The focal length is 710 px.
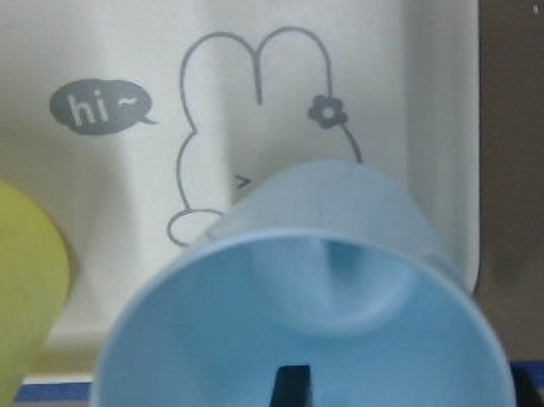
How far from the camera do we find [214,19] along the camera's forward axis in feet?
0.630

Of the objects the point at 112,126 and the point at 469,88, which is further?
the point at 112,126

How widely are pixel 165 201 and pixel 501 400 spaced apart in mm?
114

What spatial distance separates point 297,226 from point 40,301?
9.3 centimetres

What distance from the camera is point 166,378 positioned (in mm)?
157

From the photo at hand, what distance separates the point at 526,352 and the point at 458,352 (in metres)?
0.068

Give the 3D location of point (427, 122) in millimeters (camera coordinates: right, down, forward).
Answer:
(43, -22, 193)

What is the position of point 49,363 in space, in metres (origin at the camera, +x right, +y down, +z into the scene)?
(-0.066, 0.048, 0.228)

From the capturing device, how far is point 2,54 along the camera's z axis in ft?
0.663

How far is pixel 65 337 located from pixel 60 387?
0.020m

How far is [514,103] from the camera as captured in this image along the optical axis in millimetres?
192

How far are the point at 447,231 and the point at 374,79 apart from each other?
4.9 cm

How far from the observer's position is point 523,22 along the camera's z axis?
18.4cm

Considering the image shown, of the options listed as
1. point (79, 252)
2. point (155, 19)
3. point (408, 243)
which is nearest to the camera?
point (408, 243)

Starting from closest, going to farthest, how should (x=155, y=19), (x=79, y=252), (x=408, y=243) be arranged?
(x=408, y=243), (x=155, y=19), (x=79, y=252)

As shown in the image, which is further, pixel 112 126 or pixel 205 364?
pixel 112 126

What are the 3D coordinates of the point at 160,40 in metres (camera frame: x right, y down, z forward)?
(-0.030, -0.044, 0.196)

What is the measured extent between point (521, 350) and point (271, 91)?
11.1cm

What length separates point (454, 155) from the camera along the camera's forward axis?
193 millimetres

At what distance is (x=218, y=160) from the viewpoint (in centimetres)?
20.5

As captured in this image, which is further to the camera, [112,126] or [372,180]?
[112,126]

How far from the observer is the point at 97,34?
0.647ft

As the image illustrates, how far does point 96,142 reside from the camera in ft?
0.681
